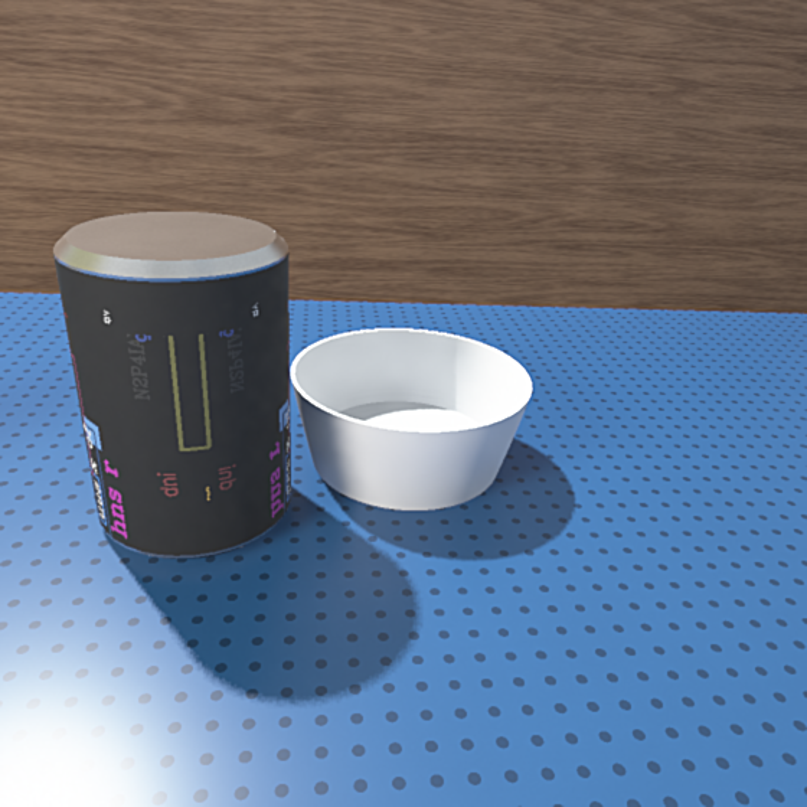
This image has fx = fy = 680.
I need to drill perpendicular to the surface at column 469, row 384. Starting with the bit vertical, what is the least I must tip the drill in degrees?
78

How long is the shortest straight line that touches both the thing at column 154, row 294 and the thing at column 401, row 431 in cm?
0.7

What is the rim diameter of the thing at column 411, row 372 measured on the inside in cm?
10.3

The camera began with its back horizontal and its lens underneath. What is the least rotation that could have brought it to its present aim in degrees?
63

